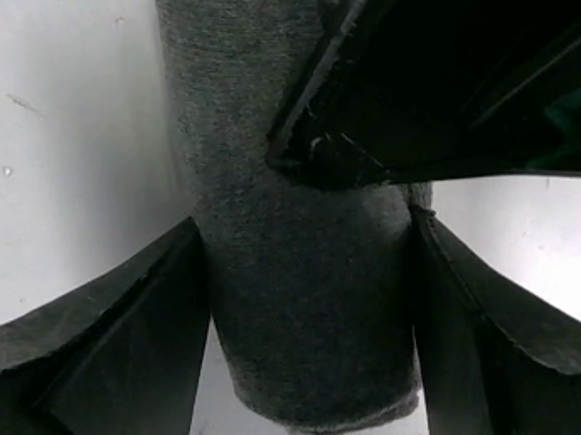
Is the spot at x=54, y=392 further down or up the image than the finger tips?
Down

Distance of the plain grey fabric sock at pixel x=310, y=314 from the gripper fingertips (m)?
Around 0.026 meters

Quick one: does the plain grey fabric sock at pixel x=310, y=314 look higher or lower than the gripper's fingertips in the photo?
Lower

